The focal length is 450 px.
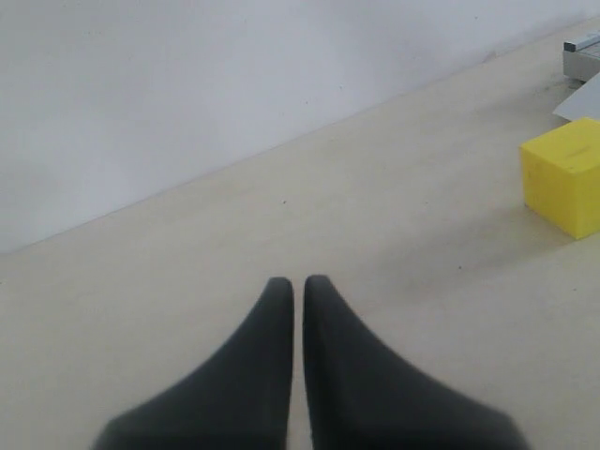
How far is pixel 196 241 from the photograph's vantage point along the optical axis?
516 millimetres

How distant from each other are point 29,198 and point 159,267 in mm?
258

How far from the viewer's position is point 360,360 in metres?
0.076

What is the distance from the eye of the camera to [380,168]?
51.8 centimetres

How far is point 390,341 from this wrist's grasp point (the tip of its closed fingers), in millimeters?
225

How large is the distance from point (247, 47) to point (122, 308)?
35.7 centimetres

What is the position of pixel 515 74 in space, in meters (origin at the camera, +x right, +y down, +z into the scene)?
(0.294, -0.173, 0.605)

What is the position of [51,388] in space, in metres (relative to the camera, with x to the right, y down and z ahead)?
(-0.210, 0.159, 0.395)

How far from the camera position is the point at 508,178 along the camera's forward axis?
432 mm

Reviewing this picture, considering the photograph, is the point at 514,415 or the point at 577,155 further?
the point at 577,155

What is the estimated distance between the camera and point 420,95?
2.112 ft

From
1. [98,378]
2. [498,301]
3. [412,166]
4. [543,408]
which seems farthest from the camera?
[412,166]

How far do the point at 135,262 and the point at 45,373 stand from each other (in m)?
0.143

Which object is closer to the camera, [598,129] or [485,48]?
[598,129]

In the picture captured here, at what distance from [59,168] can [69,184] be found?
0.026m

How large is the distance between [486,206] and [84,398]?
38.0cm

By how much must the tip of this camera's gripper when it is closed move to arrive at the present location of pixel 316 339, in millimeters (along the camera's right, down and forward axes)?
(5, -3, -36)

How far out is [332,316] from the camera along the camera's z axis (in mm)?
93

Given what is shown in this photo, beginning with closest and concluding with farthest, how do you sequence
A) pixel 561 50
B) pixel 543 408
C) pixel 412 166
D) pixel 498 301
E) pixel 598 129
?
pixel 543 408, pixel 498 301, pixel 598 129, pixel 412 166, pixel 561 50

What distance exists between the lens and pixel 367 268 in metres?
0.392

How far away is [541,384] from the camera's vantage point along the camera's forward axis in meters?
0.267

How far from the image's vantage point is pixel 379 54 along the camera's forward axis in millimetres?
640

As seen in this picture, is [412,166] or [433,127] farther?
[433,127]

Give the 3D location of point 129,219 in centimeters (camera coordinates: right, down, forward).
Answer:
(-22.2, 2.0, 61.5)

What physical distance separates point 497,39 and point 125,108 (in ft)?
1.749

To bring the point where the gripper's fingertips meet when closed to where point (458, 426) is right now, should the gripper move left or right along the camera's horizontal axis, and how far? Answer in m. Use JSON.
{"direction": "right", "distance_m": 0.020}

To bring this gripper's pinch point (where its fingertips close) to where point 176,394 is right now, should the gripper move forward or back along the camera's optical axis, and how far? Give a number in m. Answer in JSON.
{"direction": "back", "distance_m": 0.058}
